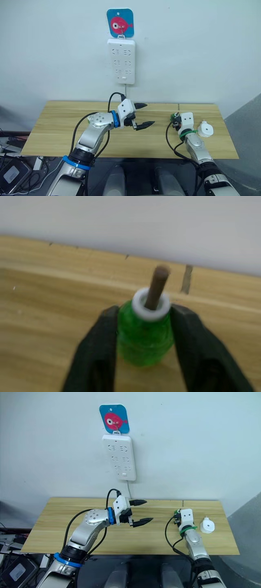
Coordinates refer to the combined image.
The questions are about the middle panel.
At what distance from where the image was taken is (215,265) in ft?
0.647

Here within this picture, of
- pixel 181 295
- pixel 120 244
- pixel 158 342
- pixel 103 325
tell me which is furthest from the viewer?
pixel 120 244

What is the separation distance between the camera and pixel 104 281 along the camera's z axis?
0.167 metres

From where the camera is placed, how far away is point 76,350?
0.066 metres

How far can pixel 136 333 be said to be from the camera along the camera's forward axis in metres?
0.093

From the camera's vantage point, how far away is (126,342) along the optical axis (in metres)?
0.099

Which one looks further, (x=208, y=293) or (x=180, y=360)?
(x=208, y=293)

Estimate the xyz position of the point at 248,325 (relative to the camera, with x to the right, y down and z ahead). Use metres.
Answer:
(0.104, 0.027, 0.139)

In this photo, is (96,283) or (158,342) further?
(96,283)

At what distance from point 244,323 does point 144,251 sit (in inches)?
5.15

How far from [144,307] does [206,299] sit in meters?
0.097

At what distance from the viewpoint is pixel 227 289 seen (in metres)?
0.168

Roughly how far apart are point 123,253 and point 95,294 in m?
0.082

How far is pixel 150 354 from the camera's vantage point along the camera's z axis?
99mm

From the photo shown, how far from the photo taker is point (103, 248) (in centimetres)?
21.1

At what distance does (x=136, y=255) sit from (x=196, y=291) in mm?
86

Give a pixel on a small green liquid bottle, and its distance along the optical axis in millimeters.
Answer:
(143,336), 93 millimeters

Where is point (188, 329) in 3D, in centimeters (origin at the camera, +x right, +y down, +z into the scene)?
(2.6, 1.5, 7.0)
